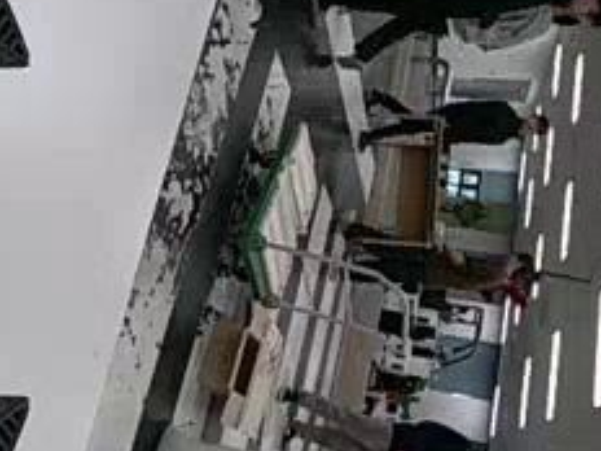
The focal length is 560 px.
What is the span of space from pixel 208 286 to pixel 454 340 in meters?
10.163

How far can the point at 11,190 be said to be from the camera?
41.9 cm

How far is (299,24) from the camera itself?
3.530m

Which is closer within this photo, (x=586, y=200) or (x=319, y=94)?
(x=319, y=94)

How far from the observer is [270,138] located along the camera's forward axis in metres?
3.298

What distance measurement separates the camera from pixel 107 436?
198.9 centimetres

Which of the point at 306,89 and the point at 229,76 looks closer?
the point at 229,76

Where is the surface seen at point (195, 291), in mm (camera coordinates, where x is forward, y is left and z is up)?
(2576, 491, -306)

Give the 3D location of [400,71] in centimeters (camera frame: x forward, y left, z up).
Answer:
(768.7, -129.9, 205.4)

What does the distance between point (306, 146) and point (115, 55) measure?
281.7 cm

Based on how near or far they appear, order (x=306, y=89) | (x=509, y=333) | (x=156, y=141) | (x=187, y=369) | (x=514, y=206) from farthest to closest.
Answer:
(x=509, y=333) → (x=514, y=206) → (x=306, y=89) → (x=187, y=369) → (x=156, y=141)

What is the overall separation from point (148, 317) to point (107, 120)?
1762 millimetres

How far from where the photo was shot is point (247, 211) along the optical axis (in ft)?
10.204

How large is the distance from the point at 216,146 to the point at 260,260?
1.932ft

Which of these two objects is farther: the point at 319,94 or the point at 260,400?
the point at 319,94

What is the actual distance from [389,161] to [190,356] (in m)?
5.335

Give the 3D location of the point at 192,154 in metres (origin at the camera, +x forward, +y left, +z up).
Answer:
(2.365, 0.462, 0.304)

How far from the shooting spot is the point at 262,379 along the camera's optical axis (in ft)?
10.194

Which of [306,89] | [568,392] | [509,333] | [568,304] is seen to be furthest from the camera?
[509,333]

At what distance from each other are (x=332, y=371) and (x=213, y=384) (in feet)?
13.478

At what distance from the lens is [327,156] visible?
4.796 meters

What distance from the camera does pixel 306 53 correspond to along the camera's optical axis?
12.445ft

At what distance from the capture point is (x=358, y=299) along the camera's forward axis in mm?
7334
